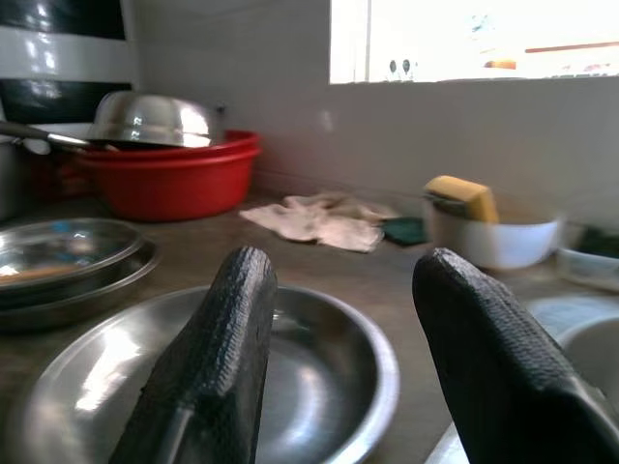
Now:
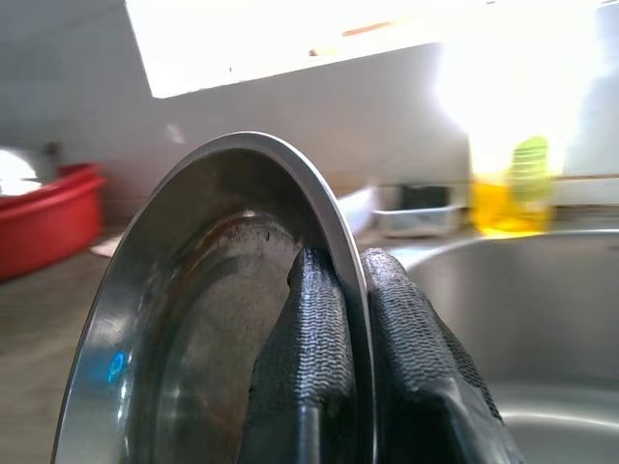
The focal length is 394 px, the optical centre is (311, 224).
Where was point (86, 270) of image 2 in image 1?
[236, 230]
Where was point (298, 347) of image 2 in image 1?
on the gripper
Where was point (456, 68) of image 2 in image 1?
out of view
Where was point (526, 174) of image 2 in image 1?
out of view
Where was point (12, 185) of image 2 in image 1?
[190, 137]
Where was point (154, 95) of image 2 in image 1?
[327, 80]
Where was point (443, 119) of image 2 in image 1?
out of view
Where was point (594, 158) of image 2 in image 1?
out of view
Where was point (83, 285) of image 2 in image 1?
[234, 244]
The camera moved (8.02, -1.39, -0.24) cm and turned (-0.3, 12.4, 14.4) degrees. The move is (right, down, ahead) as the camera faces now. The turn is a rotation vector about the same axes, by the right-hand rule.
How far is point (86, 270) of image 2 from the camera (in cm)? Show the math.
Match in image 1: (236, 230)
Lens distortion: small
With the camera's turn undone = (236, 230) rotated by (0.3, -12.4, -14.4) degrees = (147, 259)
Parallax in x = 147 - 86 = 61 px
Pixels from centre = 147 - 311 = -164 px
Depth = (focal length × move right - pixels from centre × move ahead) / parallax = (394 × 8.02 - (-164) × (-0.24)) / 61 = (3159.88 - 39.36) / 61 = 3120.52 / 61 = 51.2 cm
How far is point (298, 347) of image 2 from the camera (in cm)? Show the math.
Match in image 1: it moves with the camera, so can't triangulate
Depth by eye ≈ 6.1 cm
